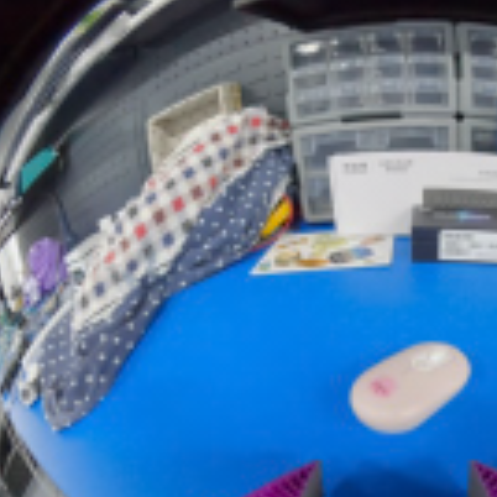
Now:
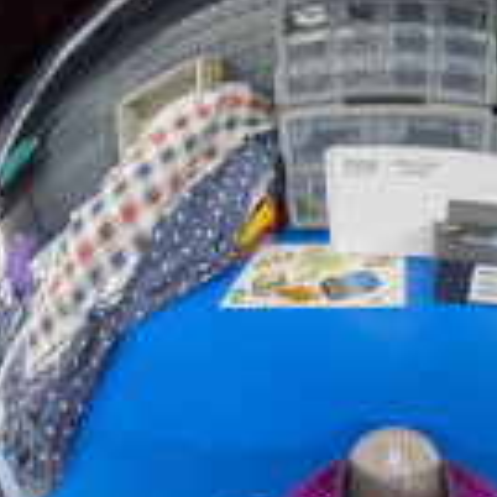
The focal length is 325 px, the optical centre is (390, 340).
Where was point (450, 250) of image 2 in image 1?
[422, 222]
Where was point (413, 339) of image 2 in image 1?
[395, 283]
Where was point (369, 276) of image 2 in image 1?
[365, 249]
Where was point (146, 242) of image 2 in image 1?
[191, 227]
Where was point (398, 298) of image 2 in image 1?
[385, 259]
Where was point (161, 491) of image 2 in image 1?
[199, 384]
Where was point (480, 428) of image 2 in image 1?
[439, 330]
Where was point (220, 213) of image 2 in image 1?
[250, 206]
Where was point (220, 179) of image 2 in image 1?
[248, 182]
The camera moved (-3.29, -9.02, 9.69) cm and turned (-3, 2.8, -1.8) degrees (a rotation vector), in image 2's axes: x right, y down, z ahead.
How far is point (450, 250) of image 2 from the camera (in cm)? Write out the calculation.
Same point in image 1: (422, 222)
Lens distortion: too large to triangulate
Depth by eye ≈ 31.8 cm
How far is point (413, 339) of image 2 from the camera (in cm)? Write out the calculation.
Same point in image 1: (395, 283)
Lens distortion: small
Without the rotation = (395, 283) rotated by (3, -2.8, 1.8) degrees = (381, 265)
Shift in y = 265 − 339 = -74 px
Pixels from centre = 265 − 340 = -75 px
Depth = (focal length × move down − pixels from centre × move ahead) ÷ shift = (325 × (-9.02) − (-75) × 9.69) ÷ (-74) = (-2931.5 − (-726.75)) ÷ (-74) = -2204.75 ÷ (-74) = 29.8 cm
